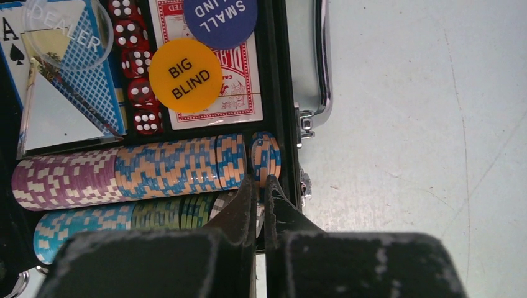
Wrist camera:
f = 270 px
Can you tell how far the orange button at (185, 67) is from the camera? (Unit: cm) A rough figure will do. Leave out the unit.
18
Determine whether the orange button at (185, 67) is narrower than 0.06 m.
Yep.
